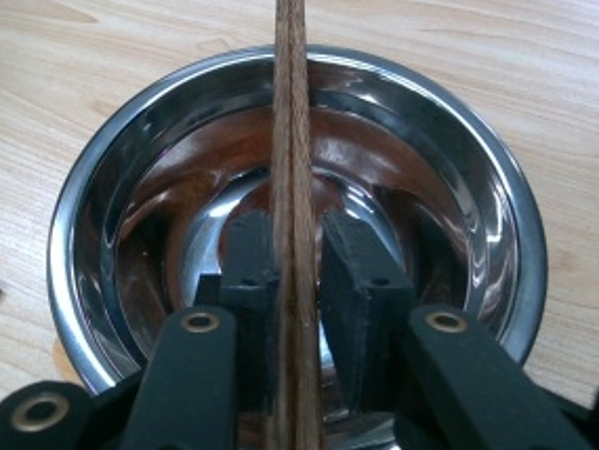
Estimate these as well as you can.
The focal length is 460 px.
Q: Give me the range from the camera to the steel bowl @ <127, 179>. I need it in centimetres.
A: 14.6 cm
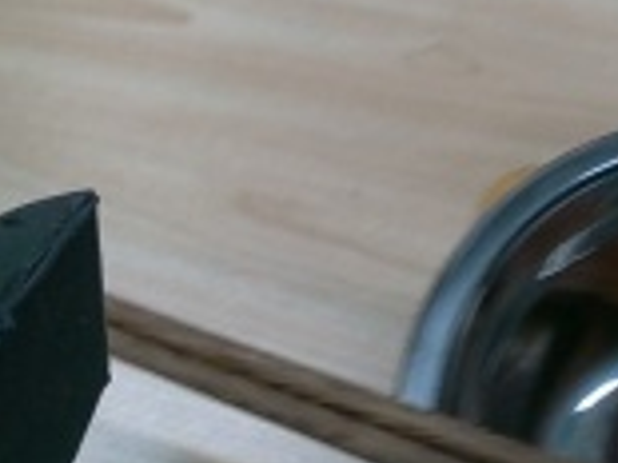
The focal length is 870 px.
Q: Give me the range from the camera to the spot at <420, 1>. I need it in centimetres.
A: 24.7 cm
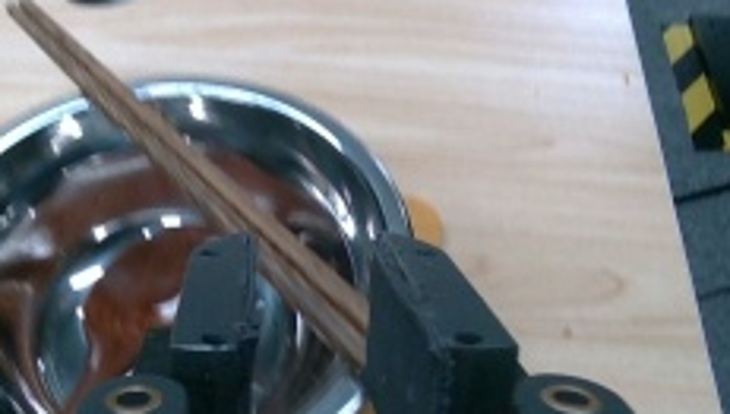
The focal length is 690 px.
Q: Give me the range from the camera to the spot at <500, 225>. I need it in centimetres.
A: 24.7 cm
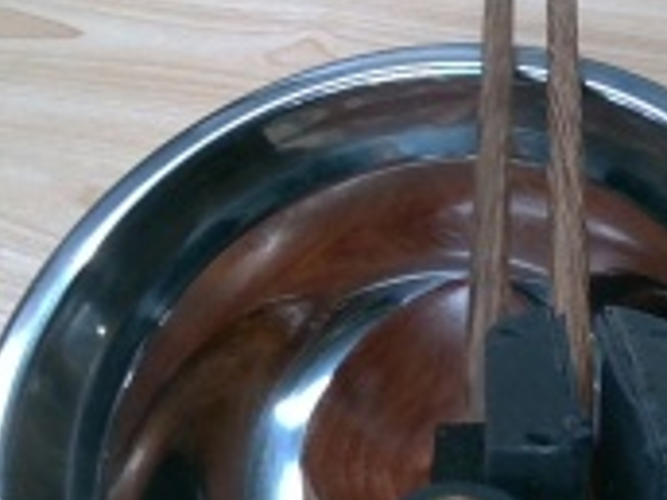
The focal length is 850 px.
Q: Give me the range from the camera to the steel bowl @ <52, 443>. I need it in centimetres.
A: 14.2 cm
